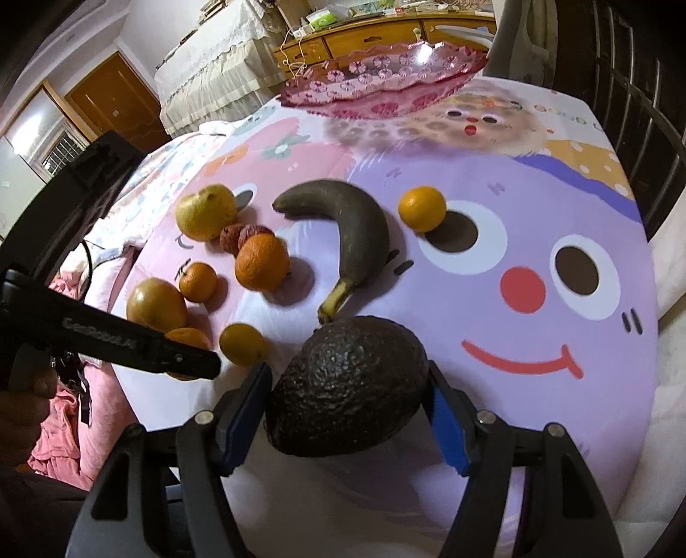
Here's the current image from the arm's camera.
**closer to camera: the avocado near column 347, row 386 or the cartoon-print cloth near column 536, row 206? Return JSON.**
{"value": "avocado"}

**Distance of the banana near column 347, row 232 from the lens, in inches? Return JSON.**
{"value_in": 6.6}

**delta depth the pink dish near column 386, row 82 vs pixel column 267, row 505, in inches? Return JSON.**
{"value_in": 6.8}

